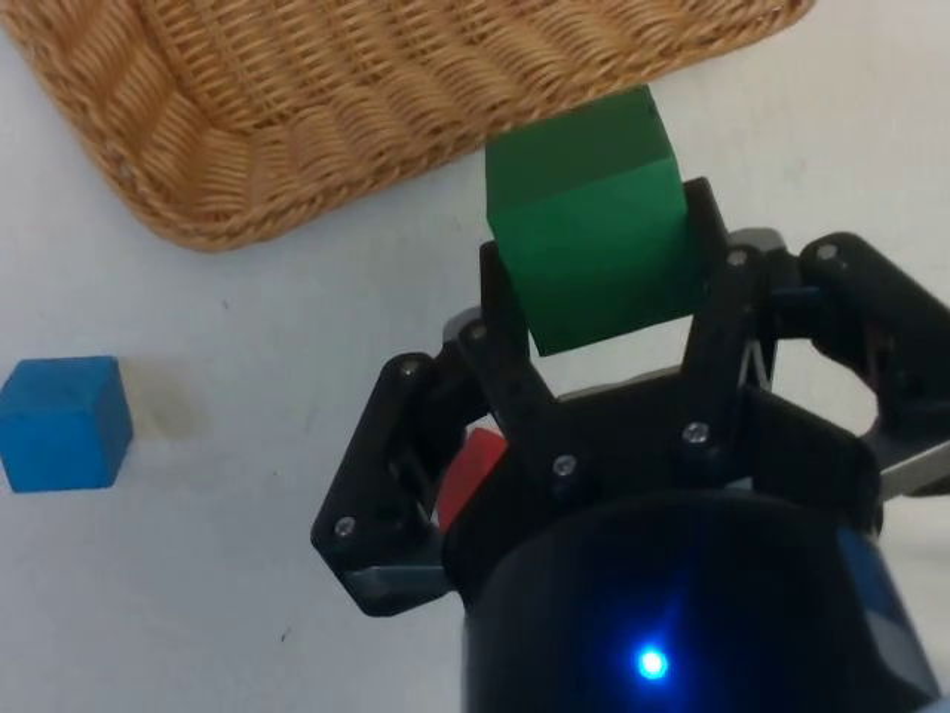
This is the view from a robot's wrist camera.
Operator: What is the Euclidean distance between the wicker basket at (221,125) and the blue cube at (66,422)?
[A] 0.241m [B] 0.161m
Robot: [B] 0.161m
